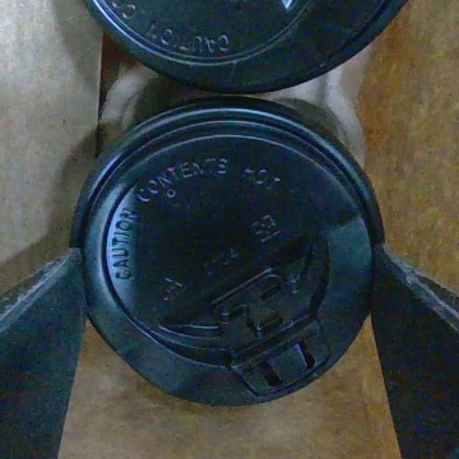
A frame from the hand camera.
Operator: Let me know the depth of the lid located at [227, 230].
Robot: about 137mm
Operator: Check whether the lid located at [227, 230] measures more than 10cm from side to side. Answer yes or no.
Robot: no
